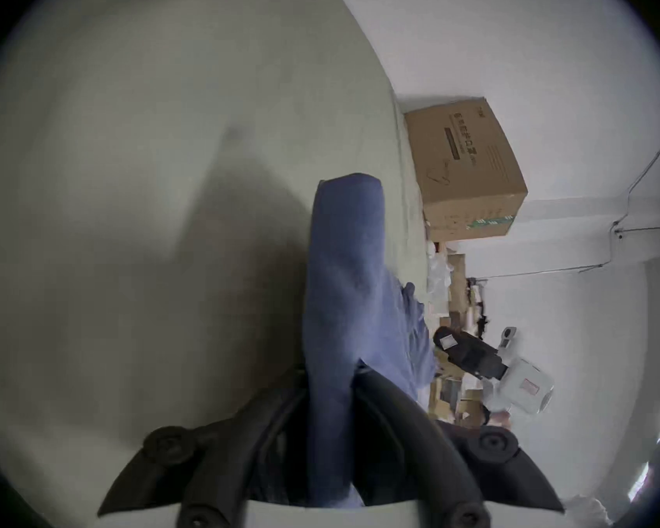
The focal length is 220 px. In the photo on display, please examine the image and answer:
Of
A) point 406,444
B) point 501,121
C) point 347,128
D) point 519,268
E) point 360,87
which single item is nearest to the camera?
point 406,444

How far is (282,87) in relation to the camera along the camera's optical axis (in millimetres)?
121

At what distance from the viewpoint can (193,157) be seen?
0.070 metres

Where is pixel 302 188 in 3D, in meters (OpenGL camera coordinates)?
(-0.017, 0.048, -0.136)

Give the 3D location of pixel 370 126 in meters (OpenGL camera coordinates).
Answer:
(0.064, 0.217, -0.301)

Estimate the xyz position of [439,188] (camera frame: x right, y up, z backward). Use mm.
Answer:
(474, 325, -846)

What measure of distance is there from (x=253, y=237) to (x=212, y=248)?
2.3 centimetres

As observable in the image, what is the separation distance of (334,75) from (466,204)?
2.794 feet

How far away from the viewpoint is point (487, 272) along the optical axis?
2.395 meters

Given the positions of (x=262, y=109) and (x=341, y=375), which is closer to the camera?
(x=341, y=375)

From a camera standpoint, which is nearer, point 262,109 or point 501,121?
point 262,109

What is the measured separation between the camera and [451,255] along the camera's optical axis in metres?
1.720

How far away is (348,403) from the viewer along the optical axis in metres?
0.075

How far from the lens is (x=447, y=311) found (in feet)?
2.973

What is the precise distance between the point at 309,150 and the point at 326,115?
6.3 centimetres

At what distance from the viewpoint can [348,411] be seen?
0.243ft

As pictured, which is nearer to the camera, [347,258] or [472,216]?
[347,258]

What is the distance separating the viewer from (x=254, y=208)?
10.0 centimetres

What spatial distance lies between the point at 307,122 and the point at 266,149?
61 mm

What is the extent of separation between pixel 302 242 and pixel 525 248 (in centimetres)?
327.4

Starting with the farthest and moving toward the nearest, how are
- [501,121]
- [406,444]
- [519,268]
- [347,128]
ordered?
[519,268]
[501,121]
[347,128]
[406,444]

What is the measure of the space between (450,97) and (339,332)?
1.327 metres

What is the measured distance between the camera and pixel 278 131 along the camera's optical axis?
117mm
